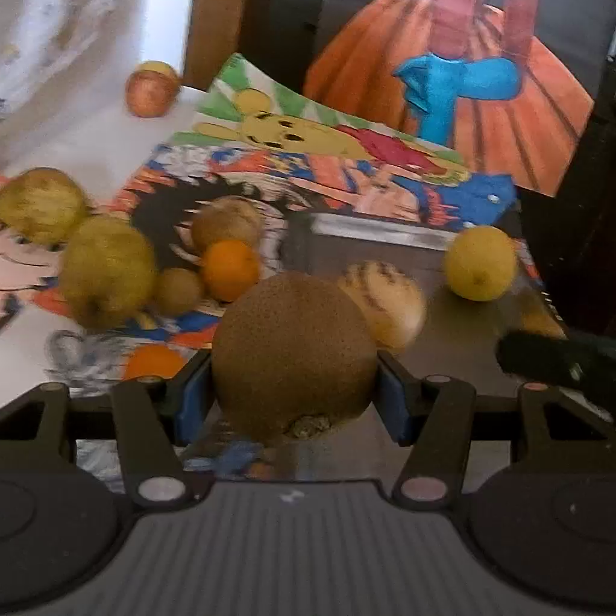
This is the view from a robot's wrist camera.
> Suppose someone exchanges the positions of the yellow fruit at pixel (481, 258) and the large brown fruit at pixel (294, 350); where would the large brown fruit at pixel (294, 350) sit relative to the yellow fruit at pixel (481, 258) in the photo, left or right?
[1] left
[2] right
[2] right
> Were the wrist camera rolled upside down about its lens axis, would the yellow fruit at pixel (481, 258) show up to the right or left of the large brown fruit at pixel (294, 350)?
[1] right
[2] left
[2] left
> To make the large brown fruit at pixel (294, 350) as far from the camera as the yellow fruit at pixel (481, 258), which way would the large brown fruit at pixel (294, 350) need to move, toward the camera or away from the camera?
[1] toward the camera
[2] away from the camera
[2] away from the camera
